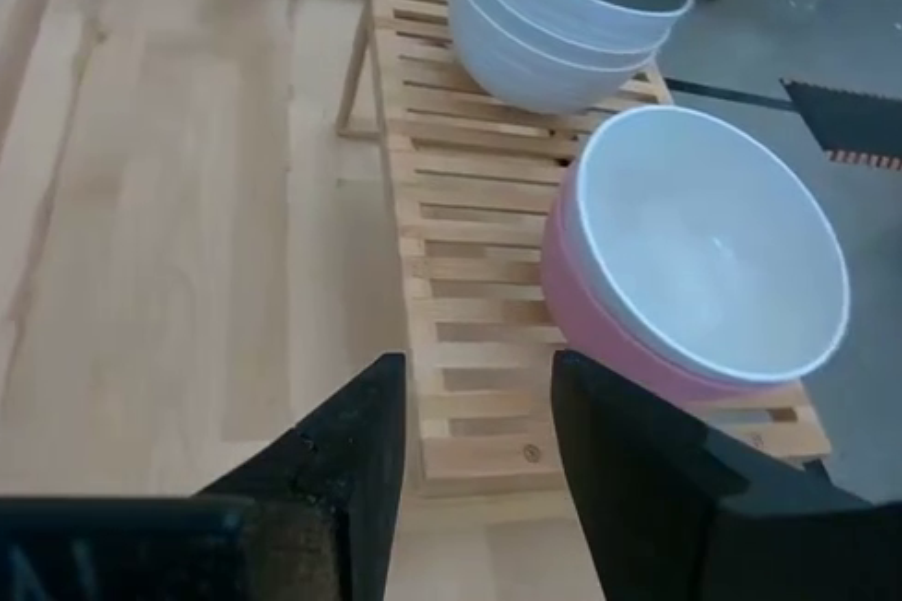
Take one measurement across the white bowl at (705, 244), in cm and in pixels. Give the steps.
Real size ~ 14.6 cm
Edge pixels: (592, 138), (826, 358)
Apparent size = sqrt((826 - 592)**2 + (358 - 138)**2) = 321 px
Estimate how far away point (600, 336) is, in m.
0.274
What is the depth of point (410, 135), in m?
0.391
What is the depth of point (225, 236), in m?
0.506
